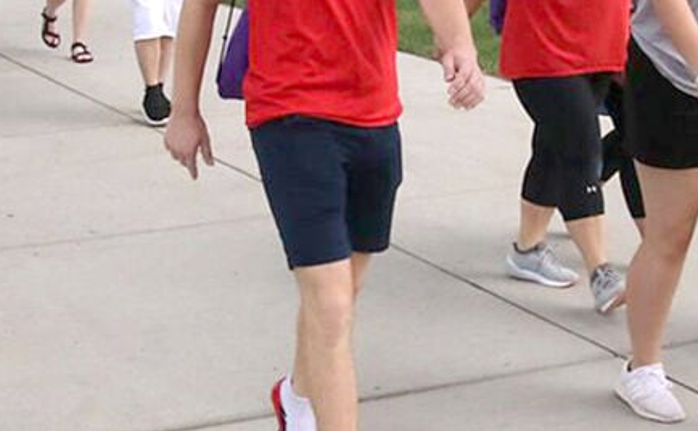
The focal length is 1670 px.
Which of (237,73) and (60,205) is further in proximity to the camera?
(60,205)

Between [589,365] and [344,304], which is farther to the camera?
[589,365]

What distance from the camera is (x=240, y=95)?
403 centimetres

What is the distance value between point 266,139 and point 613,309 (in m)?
2.20

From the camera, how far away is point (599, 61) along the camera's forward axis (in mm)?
5617

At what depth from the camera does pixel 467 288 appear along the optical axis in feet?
19.8

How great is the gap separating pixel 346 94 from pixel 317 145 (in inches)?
5.4

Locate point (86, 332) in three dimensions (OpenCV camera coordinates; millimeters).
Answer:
(-868, 384, 5526)

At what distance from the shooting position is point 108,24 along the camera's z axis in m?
12.9

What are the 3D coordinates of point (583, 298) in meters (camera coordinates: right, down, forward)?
(0.82, 0.29, 5.91)

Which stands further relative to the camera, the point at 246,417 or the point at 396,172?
the point at 246,417

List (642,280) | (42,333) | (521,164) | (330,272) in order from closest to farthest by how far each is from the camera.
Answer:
(330,272)
(642,280)
(42,333)
(521,164)

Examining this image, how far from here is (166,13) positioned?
9027mm

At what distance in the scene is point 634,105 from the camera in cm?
455

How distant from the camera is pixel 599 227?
5.80m

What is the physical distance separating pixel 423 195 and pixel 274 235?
928 mm

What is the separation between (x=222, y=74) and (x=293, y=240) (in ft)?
1.59

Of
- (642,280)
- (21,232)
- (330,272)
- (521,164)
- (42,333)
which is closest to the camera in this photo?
(330,272)

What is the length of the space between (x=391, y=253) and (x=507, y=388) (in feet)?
5.14

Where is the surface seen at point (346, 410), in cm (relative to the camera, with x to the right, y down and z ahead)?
(-1, 44, 379)

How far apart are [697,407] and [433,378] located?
0.78m

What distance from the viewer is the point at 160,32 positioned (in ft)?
29.4

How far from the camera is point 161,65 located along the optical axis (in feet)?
29.8
